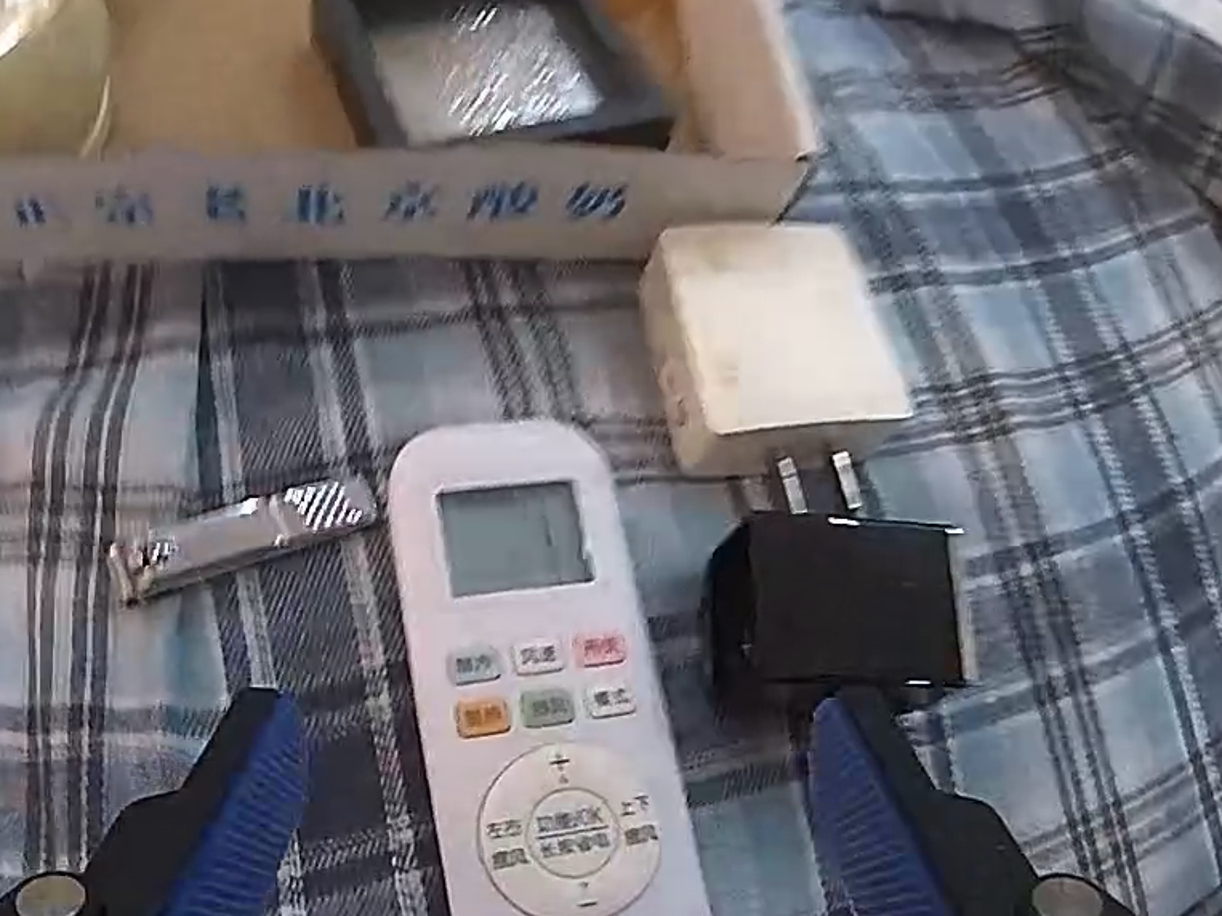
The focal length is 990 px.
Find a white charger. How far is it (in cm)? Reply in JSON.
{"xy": [775, 349], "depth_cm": 18.8}
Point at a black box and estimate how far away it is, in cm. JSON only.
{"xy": [489, 55], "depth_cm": 21.9}
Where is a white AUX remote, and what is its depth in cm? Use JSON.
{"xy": [559, 809], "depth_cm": 14.5}
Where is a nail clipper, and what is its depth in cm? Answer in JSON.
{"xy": [242, 540], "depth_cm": 16.9}
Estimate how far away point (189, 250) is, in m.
0.191
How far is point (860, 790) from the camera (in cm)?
9.2
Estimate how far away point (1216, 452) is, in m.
0.228
